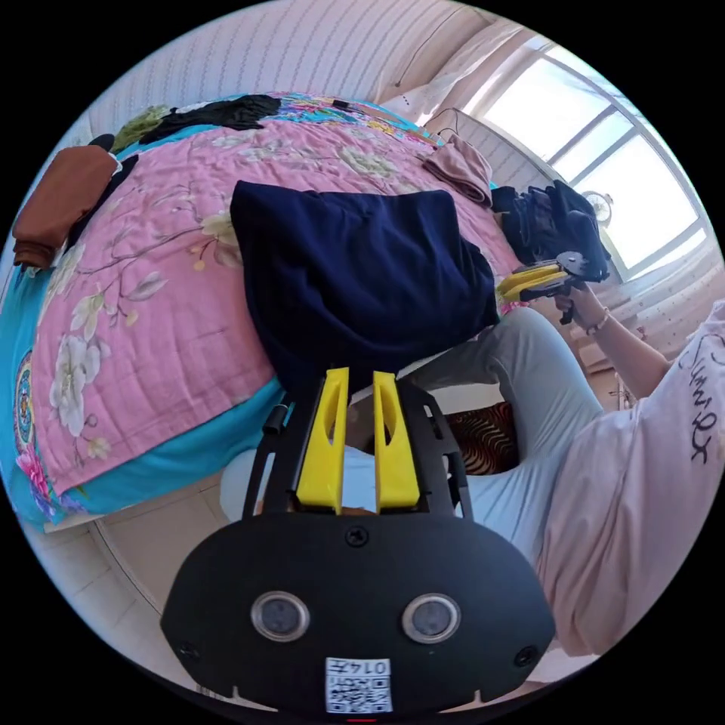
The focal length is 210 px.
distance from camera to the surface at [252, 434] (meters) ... 0.255
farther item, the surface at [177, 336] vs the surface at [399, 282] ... surface at [399, 282]
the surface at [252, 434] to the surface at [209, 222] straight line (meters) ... 0.338
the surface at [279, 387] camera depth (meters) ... 0.254
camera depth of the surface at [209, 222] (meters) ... 0.233
